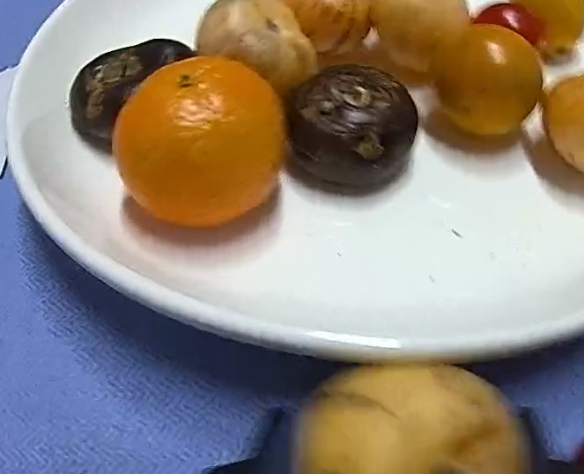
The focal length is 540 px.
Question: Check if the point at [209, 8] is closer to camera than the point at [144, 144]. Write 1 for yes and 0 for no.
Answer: 0

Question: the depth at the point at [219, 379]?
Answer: Roughly 13.4 cm

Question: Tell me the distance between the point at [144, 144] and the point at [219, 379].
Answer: Roughly 6.2 cm

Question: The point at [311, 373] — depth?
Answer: Roughly 13.5 cm

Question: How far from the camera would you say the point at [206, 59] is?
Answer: Roughly 14.1 cm

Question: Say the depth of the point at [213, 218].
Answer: Roughly 14.2 cm

